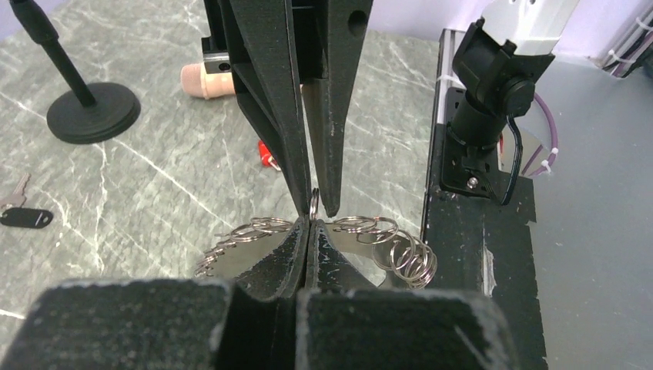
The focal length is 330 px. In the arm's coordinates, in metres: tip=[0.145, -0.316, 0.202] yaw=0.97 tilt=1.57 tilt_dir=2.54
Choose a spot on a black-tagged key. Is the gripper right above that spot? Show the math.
Black-tagged key: at (19, 217)
Where the gripper would land: (310, 339)
Gap right in the image ≈ -0.312 m
Gap up in the image ≈ 0.109 m
Image right, in the arm's axes = (cos(yaw), sin(yaw)) = (cos(0.97), sin(0.97)) = (0.565, 0.825)
Image up, in the arm's axes = (-sin(yaw), cos(yaw)) = (-0.825, 0.565)
Move = gap right * image right + gap up * image up = -0.312 * (0.565, 0.825) + 0.109 * (-0.825, 0.565) = (-0.266, -0.196) m
Goal = tip + move = (0.145, -0.316) + (-0.266, -0.196) = (-0.121, -0.512) m
Distance to move = sqrt((-0.266)^2 + (-0.196)^2) = 0.330 m
Lined up (within 0.02 m)? 0.330 >= 0.02, so no
